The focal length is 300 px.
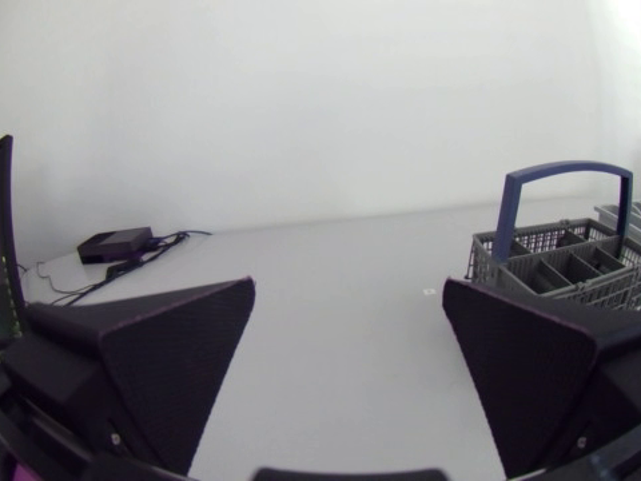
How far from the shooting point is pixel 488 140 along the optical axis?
2.342 feet

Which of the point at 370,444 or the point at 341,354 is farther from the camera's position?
the point at 341,354

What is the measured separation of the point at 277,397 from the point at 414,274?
31.0cm

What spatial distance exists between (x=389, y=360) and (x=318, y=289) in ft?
0.650

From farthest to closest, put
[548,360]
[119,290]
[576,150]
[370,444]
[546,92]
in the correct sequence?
1. [576,150]
2. [546,92]
3. [119,290]
4. [370,444]
5. [548,360]

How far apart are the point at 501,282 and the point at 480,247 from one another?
0.189ft

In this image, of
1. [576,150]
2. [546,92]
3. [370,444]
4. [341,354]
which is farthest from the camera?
[576,150]

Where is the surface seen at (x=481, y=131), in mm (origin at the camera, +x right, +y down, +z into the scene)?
(437, -295, 705)

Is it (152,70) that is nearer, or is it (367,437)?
(367,437)

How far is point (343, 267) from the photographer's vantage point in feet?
1.839

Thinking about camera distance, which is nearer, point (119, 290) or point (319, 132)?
point (119, 290)

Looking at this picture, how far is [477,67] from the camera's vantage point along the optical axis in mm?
638

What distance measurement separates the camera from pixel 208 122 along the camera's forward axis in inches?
28.15

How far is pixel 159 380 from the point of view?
5.6 centimetres

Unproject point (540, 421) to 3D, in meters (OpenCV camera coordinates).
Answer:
(0.048, 0.043, 0.046)

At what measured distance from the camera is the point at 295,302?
46.9 centimetres

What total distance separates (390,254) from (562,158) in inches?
27.96

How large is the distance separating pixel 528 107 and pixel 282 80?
703 millimetres

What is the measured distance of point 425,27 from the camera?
60.5cm

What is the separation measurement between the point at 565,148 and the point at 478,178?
0.362 m

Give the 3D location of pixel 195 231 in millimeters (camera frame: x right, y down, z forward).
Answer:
(-364, -20, 829)

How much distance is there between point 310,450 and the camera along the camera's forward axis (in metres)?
0.230

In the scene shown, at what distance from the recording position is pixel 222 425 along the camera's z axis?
262mm
